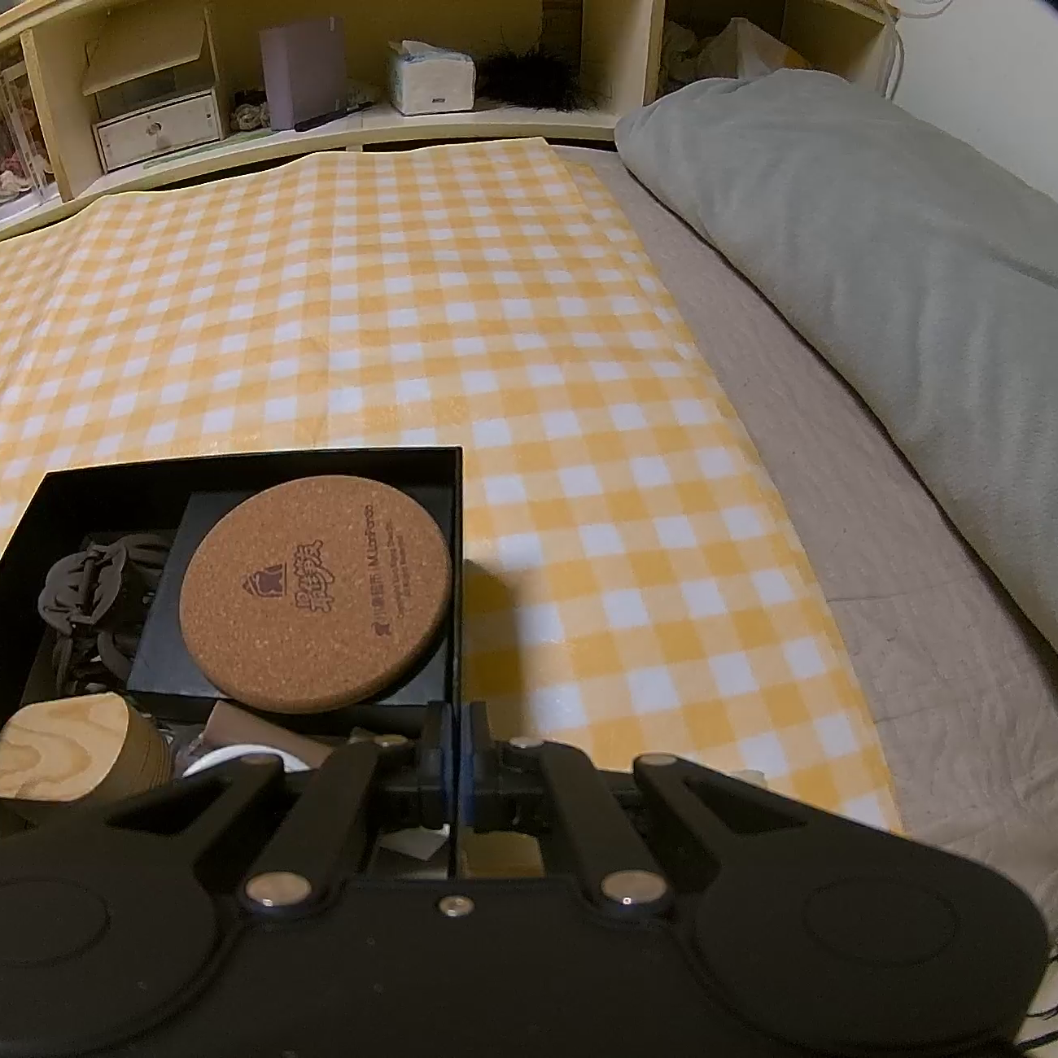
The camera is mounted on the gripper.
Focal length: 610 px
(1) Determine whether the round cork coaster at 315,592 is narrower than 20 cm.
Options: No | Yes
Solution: Yes
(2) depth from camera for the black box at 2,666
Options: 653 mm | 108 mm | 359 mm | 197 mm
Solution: 197 mm
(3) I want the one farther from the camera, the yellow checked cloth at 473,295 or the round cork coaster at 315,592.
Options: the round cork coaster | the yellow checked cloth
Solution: the yellow checked cloth
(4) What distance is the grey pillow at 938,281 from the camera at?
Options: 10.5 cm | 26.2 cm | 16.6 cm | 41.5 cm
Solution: 26.2 cm
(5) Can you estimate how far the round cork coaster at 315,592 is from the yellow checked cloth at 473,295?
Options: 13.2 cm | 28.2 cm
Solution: 28.2 cm
